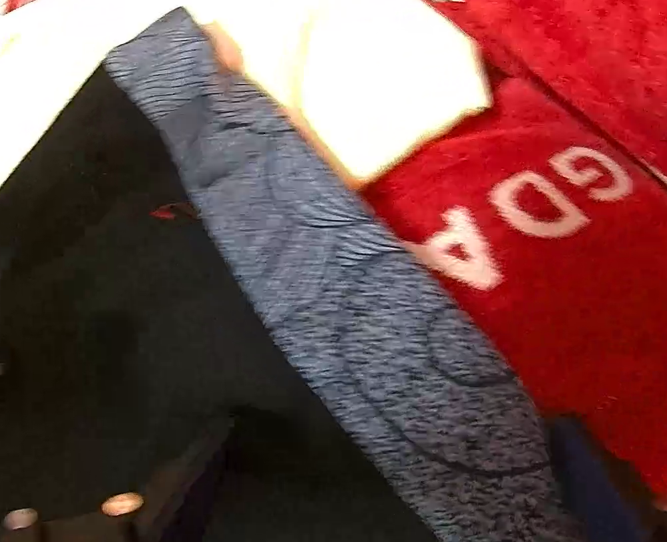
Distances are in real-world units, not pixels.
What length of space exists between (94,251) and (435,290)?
0.475 feet

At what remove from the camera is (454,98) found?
143mm

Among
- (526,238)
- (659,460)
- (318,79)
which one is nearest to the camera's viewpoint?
(659,460)

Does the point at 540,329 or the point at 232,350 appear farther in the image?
the point at 232,350

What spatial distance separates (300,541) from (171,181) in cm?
14.4

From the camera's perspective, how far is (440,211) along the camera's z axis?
0.13 m

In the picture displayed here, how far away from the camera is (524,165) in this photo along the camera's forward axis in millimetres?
128

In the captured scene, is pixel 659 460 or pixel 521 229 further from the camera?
pixel 521 229

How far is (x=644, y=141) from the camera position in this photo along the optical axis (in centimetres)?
12.1

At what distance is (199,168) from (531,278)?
13.2cm

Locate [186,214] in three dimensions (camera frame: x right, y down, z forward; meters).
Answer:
(-0.058, -0.023, 0.155)

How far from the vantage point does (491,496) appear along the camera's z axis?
3.45 inches

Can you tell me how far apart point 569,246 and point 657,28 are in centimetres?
9.6

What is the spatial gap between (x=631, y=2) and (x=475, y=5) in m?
0.08

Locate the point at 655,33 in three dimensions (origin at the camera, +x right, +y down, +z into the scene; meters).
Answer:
(0.113, -0.093, 0.098)

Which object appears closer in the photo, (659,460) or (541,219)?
(659,460)

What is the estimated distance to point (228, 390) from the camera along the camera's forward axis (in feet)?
0.40

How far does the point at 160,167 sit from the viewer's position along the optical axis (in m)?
0.17

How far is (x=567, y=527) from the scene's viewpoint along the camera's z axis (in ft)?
0.25

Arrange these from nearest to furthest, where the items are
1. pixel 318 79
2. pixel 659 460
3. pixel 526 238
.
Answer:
pixel 659 460 < pixel 526 238 < pixel 318 79

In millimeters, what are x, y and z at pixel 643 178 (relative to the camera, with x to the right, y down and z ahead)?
(109, -37, 115)

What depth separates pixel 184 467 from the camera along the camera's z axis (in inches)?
3.30

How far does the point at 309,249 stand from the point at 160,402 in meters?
0.07
